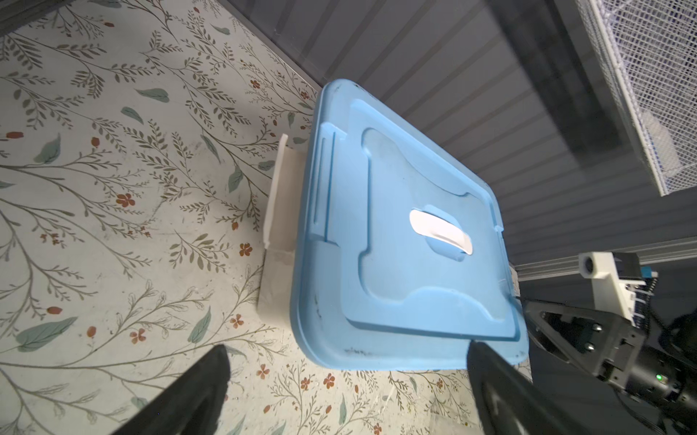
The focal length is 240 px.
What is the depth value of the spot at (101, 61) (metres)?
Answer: about 0.277 metres
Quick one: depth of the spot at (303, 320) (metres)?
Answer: about 0.143 metres
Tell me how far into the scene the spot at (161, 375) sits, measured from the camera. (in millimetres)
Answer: about 231 millimetres
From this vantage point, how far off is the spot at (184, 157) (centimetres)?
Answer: about 30.0 centimetres
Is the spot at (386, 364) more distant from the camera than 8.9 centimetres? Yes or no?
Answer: yes
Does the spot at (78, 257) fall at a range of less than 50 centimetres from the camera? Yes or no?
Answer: yes
